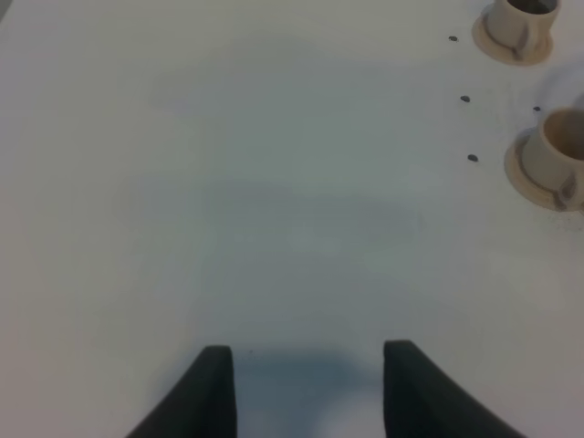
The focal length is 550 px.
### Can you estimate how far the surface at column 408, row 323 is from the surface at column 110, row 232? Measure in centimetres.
19.6 centimetres.

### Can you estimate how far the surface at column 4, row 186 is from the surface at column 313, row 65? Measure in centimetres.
25.3 centimetres.

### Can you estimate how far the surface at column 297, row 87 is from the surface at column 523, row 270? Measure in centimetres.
22.1 centimetres.

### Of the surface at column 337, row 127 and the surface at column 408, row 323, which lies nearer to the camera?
The surface at column 408, row 323.

